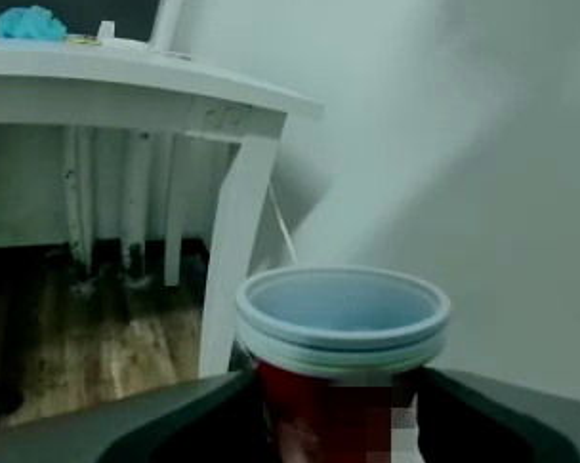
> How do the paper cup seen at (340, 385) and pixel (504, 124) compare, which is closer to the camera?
The paper cup seen at (340, 385).
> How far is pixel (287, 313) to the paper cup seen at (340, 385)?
Approx. 0.040 metres.
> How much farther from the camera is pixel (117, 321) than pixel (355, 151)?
Approx. 0.378 metres.
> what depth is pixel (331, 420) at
Approx. 0.071 metres.
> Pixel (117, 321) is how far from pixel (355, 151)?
Approx. 0.877 metres.
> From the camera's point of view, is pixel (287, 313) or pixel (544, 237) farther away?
Pixel (544, 237).
